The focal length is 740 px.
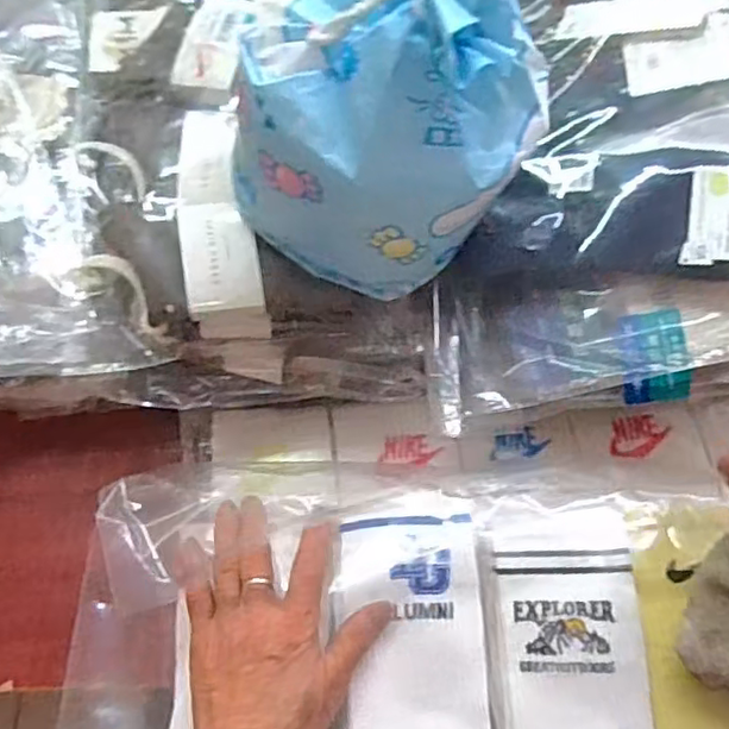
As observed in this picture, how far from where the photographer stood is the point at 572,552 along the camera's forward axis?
1.412 feet

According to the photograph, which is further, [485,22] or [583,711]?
[583,711]

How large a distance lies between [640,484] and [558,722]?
0.179 m

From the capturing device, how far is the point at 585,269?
1.614ft

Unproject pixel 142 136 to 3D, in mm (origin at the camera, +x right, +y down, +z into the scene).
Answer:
(-148, -150, 511)

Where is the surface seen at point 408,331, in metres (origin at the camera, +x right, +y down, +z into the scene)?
(0.030, -0.021, 0.498)

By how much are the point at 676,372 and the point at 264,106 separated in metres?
0.288

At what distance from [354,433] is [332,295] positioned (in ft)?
0.327

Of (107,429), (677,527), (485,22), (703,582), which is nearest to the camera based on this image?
(485,22)

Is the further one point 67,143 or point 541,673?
point 67,143

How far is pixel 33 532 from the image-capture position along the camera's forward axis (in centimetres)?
49.8

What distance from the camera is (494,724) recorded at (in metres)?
0.396

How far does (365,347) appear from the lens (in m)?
0.493

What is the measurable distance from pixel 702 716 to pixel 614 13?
499 millimetres

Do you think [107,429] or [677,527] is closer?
[677,527]

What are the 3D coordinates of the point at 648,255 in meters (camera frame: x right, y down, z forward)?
(0.182, -0.069, 0.477)

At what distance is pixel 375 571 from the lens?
1.400 feet

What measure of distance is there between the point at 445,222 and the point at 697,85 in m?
0.235

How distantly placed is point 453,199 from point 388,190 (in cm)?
3.7

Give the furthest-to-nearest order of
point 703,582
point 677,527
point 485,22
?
point 677,527 > point 703,582 > point 485,22

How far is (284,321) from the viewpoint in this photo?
19.08 inches

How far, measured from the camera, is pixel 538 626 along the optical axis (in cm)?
41.3

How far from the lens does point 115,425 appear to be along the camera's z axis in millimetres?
515
